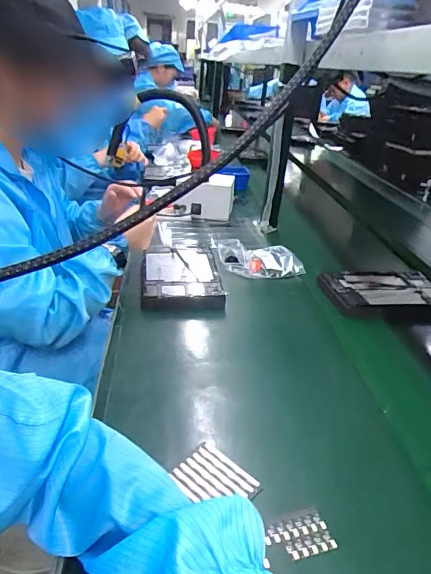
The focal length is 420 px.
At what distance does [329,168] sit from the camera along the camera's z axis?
6.598ft

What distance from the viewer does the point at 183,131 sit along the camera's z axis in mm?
2492

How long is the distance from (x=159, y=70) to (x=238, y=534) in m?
2.606

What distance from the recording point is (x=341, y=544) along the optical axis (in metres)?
0.401

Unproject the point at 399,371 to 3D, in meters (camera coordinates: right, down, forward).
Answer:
(0.280, 0.129, 0.640)

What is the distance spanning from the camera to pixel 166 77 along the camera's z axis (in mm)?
2517

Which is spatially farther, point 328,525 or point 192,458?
point 192,458

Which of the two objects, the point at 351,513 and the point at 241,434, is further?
the point at 241,434

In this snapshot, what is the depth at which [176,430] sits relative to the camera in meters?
0.530

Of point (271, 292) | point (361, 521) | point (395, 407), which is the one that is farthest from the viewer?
point (271, 292)

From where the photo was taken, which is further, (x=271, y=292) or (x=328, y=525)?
(x=271, y=292)

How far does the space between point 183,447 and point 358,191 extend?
1.496 metres

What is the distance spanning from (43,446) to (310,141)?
265.8 centimetres

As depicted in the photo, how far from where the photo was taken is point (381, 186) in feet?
5.686

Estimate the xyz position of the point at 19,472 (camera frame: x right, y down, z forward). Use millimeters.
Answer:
(-140, 133, 297)

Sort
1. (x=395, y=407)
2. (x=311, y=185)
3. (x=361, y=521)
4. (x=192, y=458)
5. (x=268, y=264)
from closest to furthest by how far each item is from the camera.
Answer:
(x=361, y=521)
(x=192, y=458)
(x=395, y=407)
(x=268, y=264)
(x=311, y=185)

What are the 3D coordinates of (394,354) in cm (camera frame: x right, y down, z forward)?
(28.5, 10.7, 67.3)

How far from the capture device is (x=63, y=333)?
28.64 inches

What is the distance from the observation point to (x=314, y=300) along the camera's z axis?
79.4 cm

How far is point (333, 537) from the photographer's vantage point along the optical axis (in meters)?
0.406

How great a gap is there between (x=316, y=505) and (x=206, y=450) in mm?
134

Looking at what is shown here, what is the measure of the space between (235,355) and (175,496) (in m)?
0.366

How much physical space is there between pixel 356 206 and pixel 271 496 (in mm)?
1375
